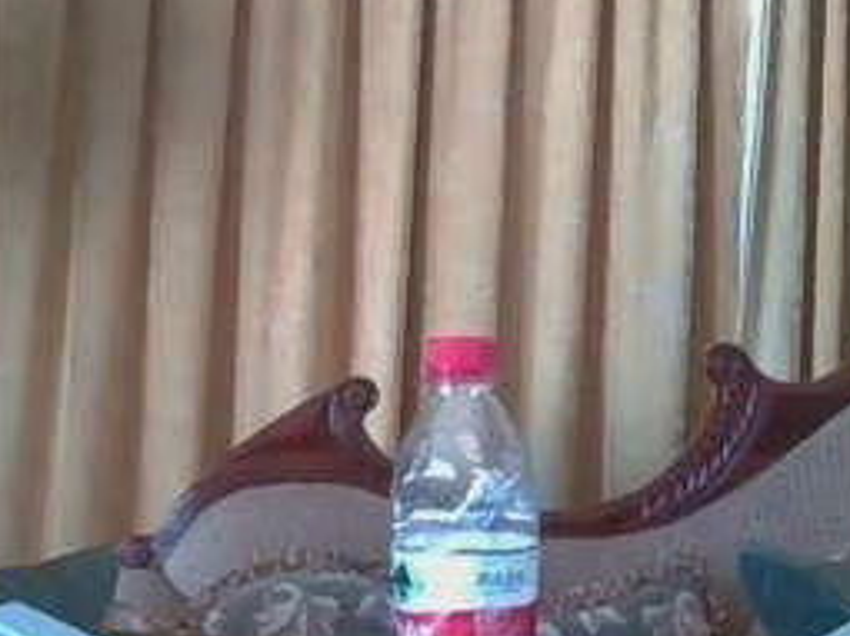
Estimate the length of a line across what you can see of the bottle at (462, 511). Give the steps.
True size ~ 6.3 cm
Edge pixels: (391, 511), (538, 511)
Size in the image = 538 - 391 = 147 px
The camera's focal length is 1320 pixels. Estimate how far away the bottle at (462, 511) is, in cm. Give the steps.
Distance from the camera = focal length * true size / size in the image = 1320 * 6.3 / 147 = 56.6 cm
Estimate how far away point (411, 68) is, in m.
2.545
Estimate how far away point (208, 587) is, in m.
1.750
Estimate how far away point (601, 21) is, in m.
2.554
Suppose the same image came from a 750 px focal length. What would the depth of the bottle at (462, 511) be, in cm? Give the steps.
Distance from the camera = focal length * true size / size in the image = 750 * 6.3 / 147 = 32.1 cm
